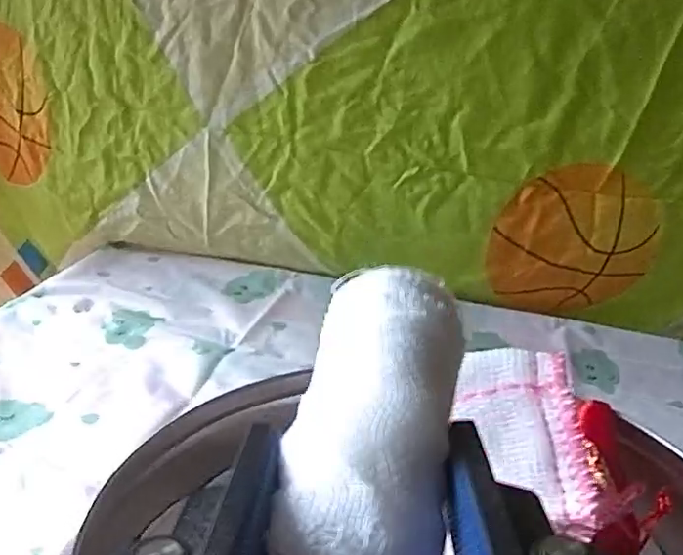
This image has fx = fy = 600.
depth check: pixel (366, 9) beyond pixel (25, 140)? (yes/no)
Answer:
no
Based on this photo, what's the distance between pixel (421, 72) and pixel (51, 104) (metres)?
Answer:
0.346 metres
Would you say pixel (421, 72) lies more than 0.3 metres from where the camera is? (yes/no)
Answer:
yes
